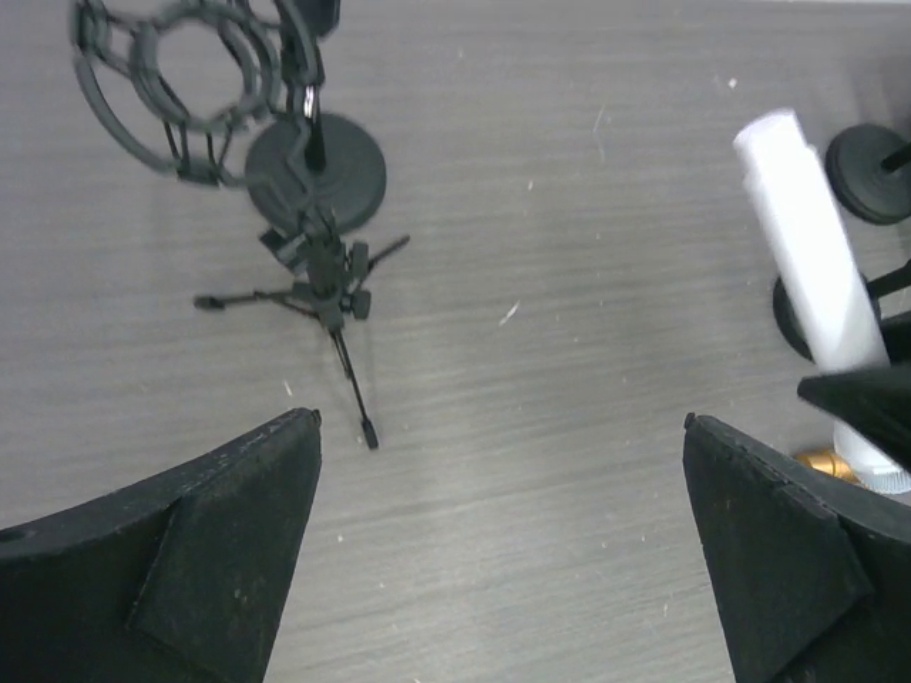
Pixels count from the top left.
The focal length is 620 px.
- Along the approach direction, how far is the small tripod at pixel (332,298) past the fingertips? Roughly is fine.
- 8 in
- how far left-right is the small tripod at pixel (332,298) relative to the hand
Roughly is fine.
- left by 4 in
